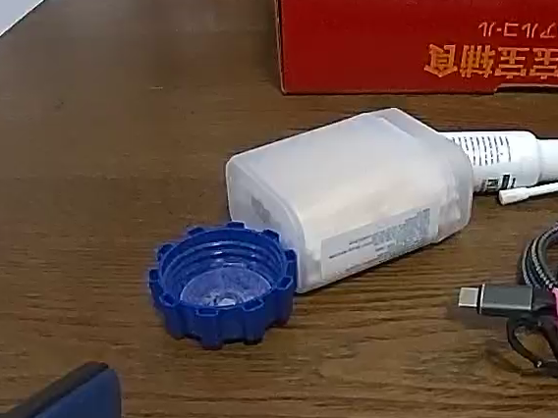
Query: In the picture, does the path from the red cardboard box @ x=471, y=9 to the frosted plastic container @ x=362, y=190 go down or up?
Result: down
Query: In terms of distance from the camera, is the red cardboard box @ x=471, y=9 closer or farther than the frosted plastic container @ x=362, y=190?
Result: farther
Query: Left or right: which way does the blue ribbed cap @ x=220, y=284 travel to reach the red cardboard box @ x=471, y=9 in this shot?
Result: right
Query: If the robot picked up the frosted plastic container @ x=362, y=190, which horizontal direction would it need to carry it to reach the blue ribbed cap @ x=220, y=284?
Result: left
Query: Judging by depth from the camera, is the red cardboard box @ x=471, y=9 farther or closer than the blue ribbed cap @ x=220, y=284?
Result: farther
